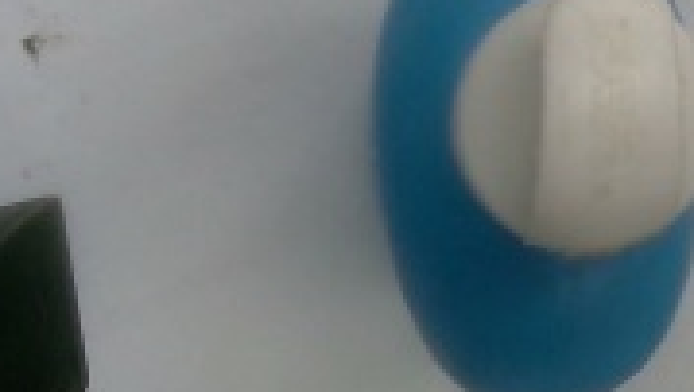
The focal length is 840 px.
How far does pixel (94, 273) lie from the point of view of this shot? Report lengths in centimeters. It's about 29.3 cm away.
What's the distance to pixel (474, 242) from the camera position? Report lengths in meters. 0.119 m, roughly.
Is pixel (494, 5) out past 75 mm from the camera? yes
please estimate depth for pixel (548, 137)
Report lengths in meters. Approximately 0.094 m.
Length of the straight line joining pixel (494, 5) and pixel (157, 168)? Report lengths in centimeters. Estimated: 19.4 cm.
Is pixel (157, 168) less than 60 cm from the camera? yes
